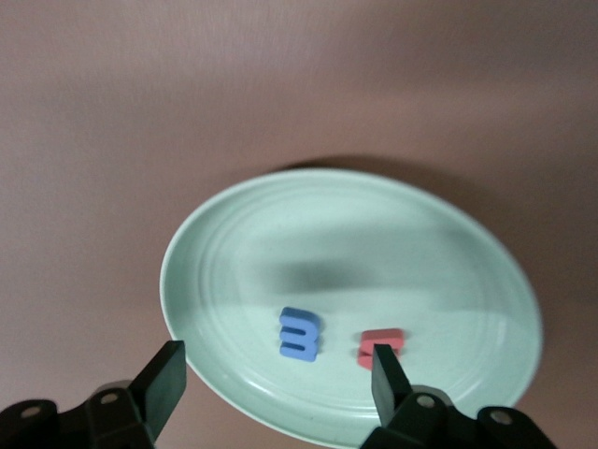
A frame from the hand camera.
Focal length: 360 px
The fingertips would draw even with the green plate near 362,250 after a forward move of 2.8 centimetres.
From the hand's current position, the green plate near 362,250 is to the right.
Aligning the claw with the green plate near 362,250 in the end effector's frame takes 4.1 centimetres to the right and 4.9 centimetres up.
